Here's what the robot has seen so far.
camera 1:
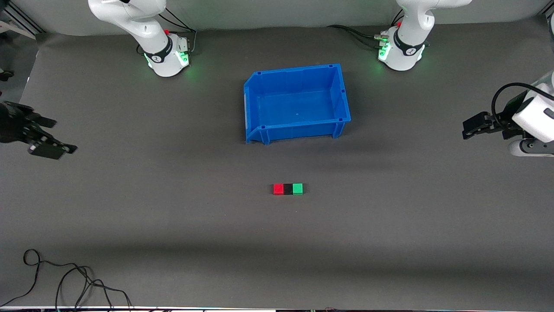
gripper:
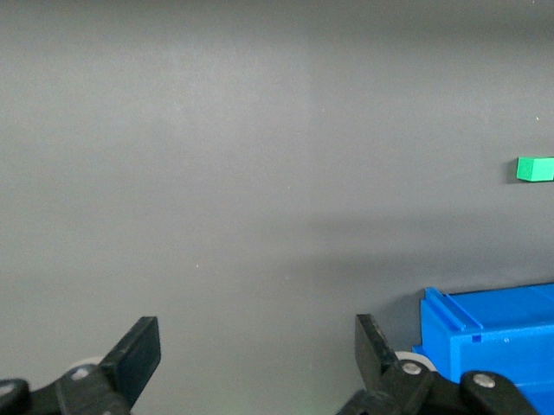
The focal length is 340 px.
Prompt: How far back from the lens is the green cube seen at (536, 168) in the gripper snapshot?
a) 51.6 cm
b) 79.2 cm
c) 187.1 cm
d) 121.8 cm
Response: a

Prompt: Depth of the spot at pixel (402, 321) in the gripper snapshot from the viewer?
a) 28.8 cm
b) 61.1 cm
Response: b

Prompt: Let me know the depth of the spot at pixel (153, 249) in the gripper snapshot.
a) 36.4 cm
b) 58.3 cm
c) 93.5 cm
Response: b

